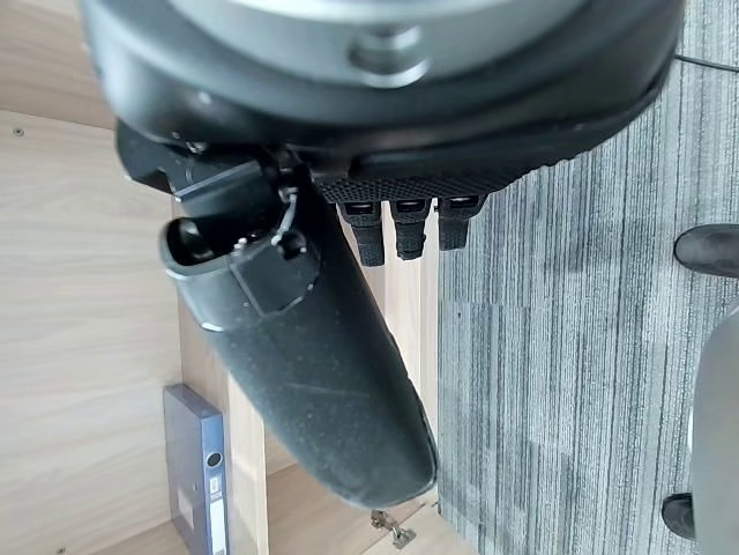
Q: Quick one: depth of the surface at (319, 162)?
A: around 62 millimeters
Q: the camera and the surface at (666, 287) less than 1200 millimeters apart?
A: yes
Q: Need depth of the surface at (245, 439) from the camera.
A: around 497 millimeters
Q: Determine whether the surface at (326, 190) or the surface at (633, 272) is closer to the camera.
A: the surface at (326, 190)
Q: Find the distance between the surface at (112, 413) and the camera.
A: around 619 millimeters
